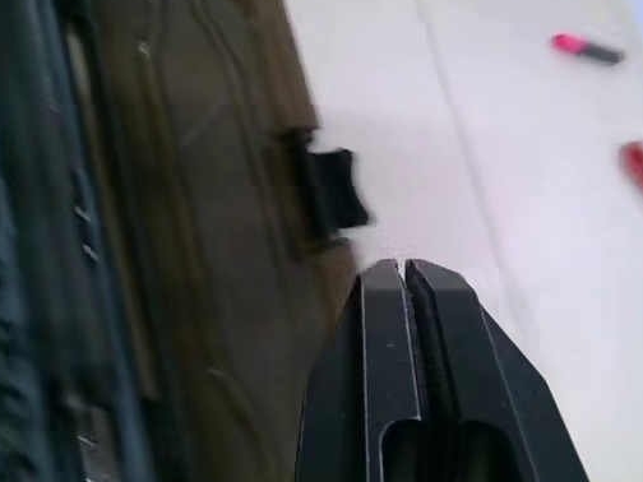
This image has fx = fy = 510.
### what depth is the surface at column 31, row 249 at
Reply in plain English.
Its depth is about 5.3 in.

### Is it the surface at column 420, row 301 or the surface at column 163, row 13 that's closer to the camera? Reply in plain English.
The surface at column 420, row 301 is the nearer one.

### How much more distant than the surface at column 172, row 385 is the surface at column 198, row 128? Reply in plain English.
Just about 1.5 in.

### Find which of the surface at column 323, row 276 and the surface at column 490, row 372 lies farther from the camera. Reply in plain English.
The surface at column 323, row 276.

